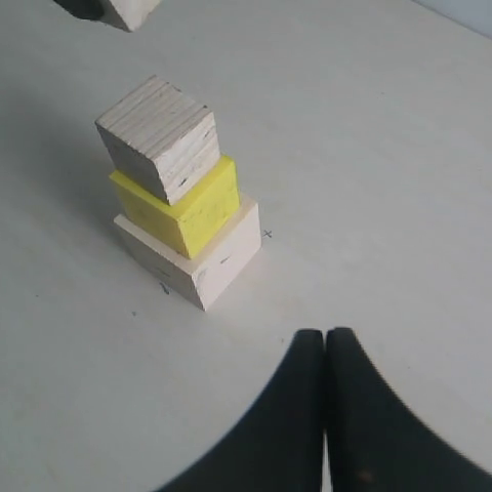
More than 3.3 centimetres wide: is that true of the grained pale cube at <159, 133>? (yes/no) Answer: yes
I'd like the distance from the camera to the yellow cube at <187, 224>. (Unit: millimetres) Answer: 346 millimetres
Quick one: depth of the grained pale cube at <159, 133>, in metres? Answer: 0.301 metres
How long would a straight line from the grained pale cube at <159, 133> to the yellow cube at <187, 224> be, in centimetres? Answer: 7.0 centimetres
